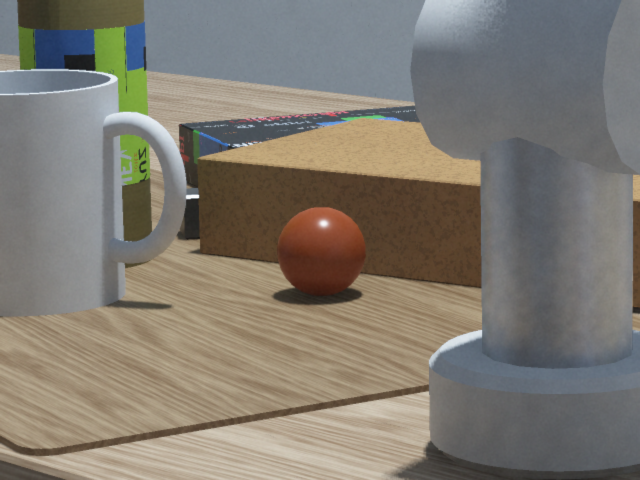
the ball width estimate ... 4cm
